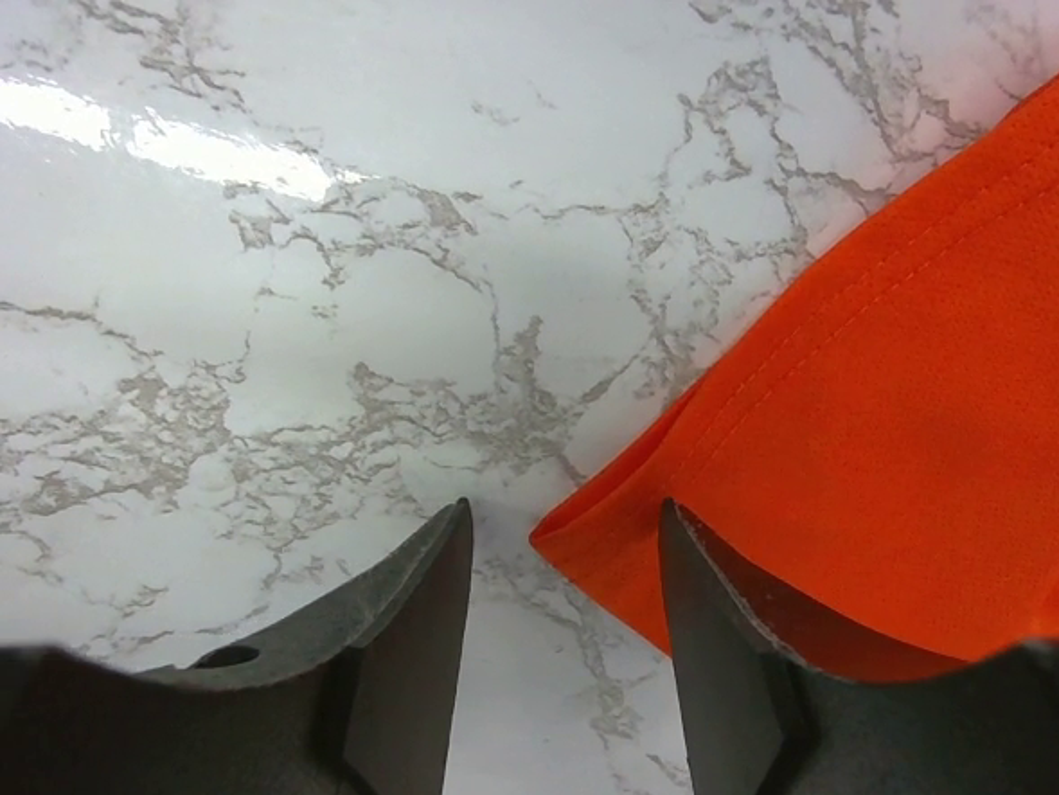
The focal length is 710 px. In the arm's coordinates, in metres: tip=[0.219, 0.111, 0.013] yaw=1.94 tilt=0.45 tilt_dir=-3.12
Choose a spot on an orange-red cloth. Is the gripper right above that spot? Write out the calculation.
Orange-red cloth: at (921, 439)
Where the gripper would land: (559, 520)
Gap right in the image ≈ 0.080 m
Gap up in the image ≈ 0.014 m
Image right, in the arm's axes = (cos(yaw), sin(yaw)) = (cos(1.94), sin(1.94)) = (-0.361, 0.933)
Image up, in the arm's axes = (-sin(yaw), cos(yaw)) = (-0.933, -0.361)
Move = gap right · image right + gap up · image up = 0.080 · (-0.361, 0.933) + 0.014 · (-0.933, -0.361) = (-0.042, 0.070) m
Goal = tip + move = (0.219, 0.111) + (-0.042, 0.070) = (0.177, 0.181) m
Distance to move = √((-0.042)² + 0.070²) = 0.082 m
Lined up (within 0.02 m)? 0.082 ≥ 0.02, so no
